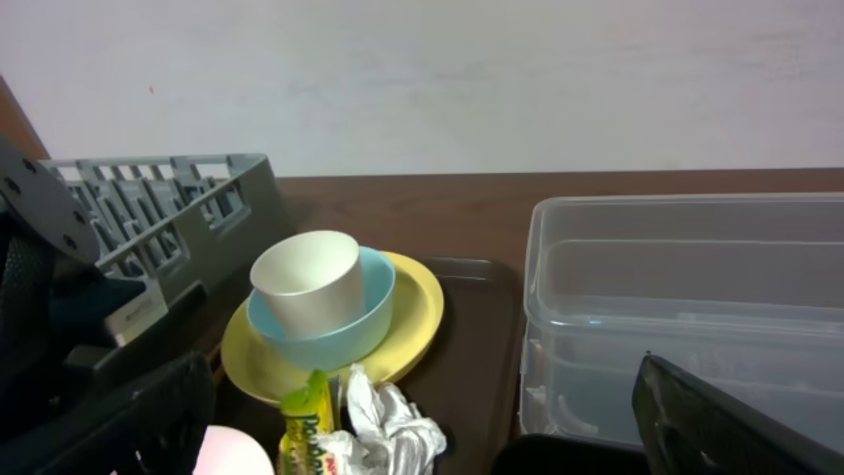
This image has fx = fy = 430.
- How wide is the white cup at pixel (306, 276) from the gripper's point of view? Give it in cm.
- 7.1cm
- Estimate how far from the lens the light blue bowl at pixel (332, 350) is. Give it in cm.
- 30.4cm
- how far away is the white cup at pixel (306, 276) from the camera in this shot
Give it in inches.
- 12.6in
